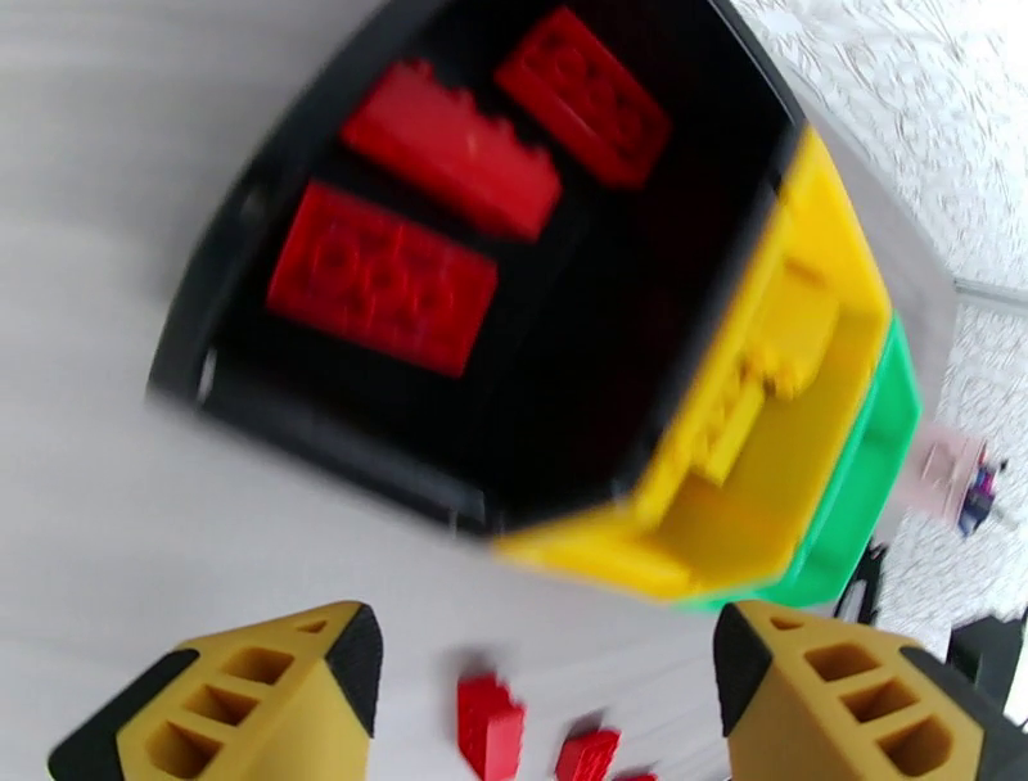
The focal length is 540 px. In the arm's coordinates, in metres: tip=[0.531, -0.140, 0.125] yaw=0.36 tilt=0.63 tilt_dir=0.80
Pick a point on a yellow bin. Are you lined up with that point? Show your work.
Yellow bin: pixel (718, 510)
Going straight down, the gripper lands at: (397, 499)
Offset right in the picture ≈ 0.152 m
Offset up in the picture ≈ -0.045 m
Picture right, in the arm's axes = (cos(yaw), sin(yaw)) = (cos(0.36), sin(0.36)) = (0.936, 0.352)
Picture up, in the arm's axes = (-sin(yaw), cos(yaw)) = (-0.352, 0.936)
Move = offset right · picture right + offset up · picture up = 0.152 · (0.936, 0.352) + (-0.045) · (-0.352, 0.936) = (0.158, 0.011) m
Goal = tip + move = (0.531, -0.140) + (0.158, 0.011) = (0.689, -0.129) m
Distance to move = √(0.158² + 0.011²) = 0.158 m
Lined up (within 0.02 m)? 0.158 ≥ 0.02, so no
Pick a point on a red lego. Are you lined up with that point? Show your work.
Red lego: pixel (369, 278)
Going straight down, the gripper lands at: (397, 499)
Offset right in the picture ≈ -0.001 m
Offset up in the picture ≈ 0.062 m
Picture right, in the arm's axes = (cos(yaw), sin(yaw)) = (cos(0.36), sin(0.36)) = (0.936, 0.352)
Picture up, in the arm's axes = (-sin(yaw), cos(yaw)) = (-0.352, 0.936)
Move = offset right · picture right + offset up · picture up = -0.001 · (0.936, 0.352) + 0.062 · (-0.352, 0.936) = (-0.023, 0.058) m
Goal = tip + move = (0.531, -0.140) + (-0.023, 0.058) = (0.508, -0.082) m
Distance to move = √((-0.023)² + 0.058²) = 0.062 m
Lined up (within 0.02 m)? 0.062 ≥ 0.02, so no
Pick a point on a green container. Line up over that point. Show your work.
Green container: pixel (873, 456)
Going straight down, the gripper lands at: (397, 499)
Offset right in the picture ≈ 0.299 m
Offset up in the picture ≈ -0.048 m, ignoring height (the point only appears above the landing spot because of the viewpoint)
Picture right, in the arm's axes = (cos(yaw), sin(yaw)) = (cos(0.36), sin(0.36)) = (0.936, 0.352)
Picture up, in the arm's axes = (-sin(yaw), cos(yaw)) = (-0.352, 0.936)
Move = offset right · picture right + offset up · picture up = 0.299 · (0.936, 0.352) + (-0.048) · (-0.352, 0.936) = (0.297, 0.060) m
Goal = tip + move = (0.531, -0.140) + (0.297, 0.060) = (0.828, -0.080) m
Distance to move = √(0.297² + 0.060²) = 0.303 m
Lined up already (within 0.02 m)? 0.303 ≥ 0.02, so no
